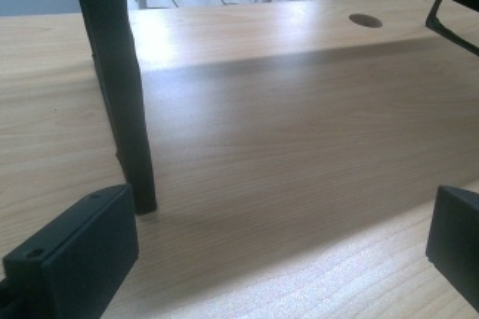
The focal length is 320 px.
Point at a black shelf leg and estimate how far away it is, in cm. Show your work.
Position in the image: (121, 111)
Edges: (107, 108), (142, 100)
Apparent size = √((142 − 107)² + (108 − 100)²) = 36 px
Physical size ≈ 1.2 cm
Distance from the camera = focal length × physical size ÷ apparent size = 320 × 1.2 ÷ 36 = 10.7 cm
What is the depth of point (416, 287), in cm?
15.6
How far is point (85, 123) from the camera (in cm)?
21.3
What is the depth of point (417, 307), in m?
0.148
